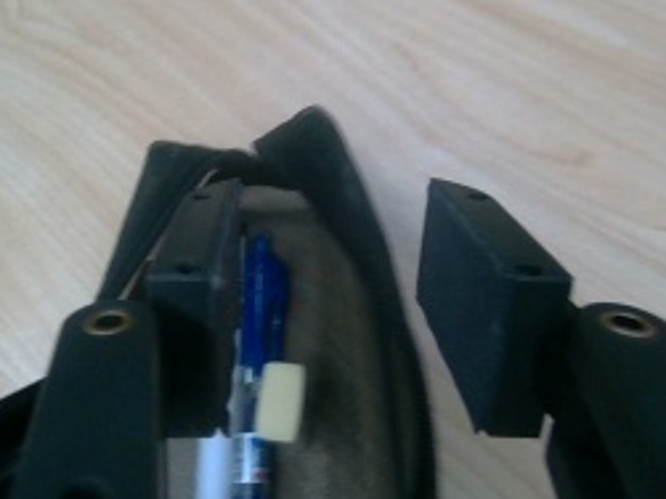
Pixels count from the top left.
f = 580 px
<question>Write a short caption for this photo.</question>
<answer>Robot gripper reaching into an open pencil case</answer>
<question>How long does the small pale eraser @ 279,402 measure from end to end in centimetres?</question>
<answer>Around 2.4 centimeters</answer>
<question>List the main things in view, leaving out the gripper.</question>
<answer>open dark pouch, blue pen, small pale block, wooden surface</answer>
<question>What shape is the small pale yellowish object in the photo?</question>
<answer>a rectangular block</answer>
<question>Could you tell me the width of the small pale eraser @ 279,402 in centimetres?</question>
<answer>Around 1.4 centimeters</answer>
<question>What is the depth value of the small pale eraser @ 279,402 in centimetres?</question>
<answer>Around 17.9 centimeters</answer>
